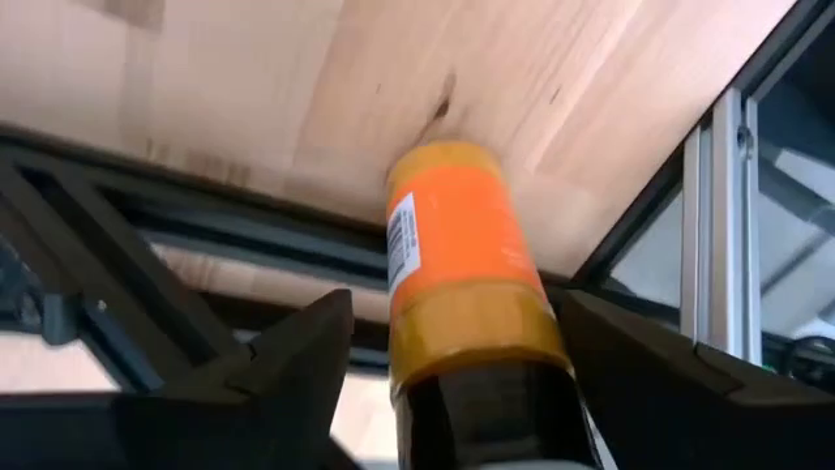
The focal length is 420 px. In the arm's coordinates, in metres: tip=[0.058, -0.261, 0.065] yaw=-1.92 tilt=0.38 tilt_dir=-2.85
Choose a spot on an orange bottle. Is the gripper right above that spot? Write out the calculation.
Orange bottle: pixel (465, 266)
Spot straight below the gripper: (460, 312)
Offset right in the image ≈ 0.002 m
Offset up in the image ≈ 0.011 m
Image right, in the arm's axes = (cos(yaw), sin(yaw)) = (cos(-1.92), sin(-1.92)) = (-0.342, -0.940)
Image up, in the arm's axes = (-sin(yaw), cos(yaw)) = (0.940, -0.342)
Move = offset right * image right + offset up * image up = 0.002 * (-0.342, -0.940) + 0.011 * (0.940, -0.342) = (0.010, -0.006) m
New position = tip + move = (0.058, -0.261) + (0.010, -0.006) = (0.068, -0.267) m
Length of the move = sqrt(0.010^2 + (-0.006)^2) = 0.012 m
Lined up (within 0.02 m)? 0.012 < 0.02, so yes
